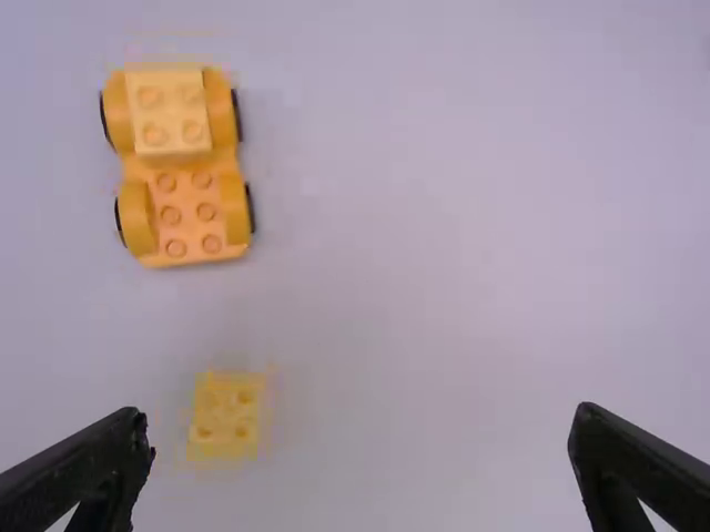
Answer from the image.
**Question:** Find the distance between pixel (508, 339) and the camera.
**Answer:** Maybe 10.6 inches.

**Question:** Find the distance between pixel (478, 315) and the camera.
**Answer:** Maybe 10.5 inches.

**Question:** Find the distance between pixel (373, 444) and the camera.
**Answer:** Maybe 9.7 inches.

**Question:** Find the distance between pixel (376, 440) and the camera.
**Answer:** Maybe 9.7 inches.

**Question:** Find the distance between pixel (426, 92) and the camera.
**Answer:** Maybe 10.3 inches.

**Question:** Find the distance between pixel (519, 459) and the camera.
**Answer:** Maybe 10.6 inches.

